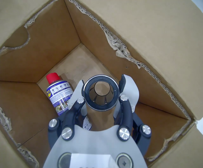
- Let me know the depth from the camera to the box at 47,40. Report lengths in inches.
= 6.9
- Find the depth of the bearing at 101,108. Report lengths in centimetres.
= 10.5
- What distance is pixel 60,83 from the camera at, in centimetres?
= 20.6
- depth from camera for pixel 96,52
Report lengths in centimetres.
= 22.7
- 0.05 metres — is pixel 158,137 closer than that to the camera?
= no
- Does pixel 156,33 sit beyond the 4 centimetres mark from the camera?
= yes
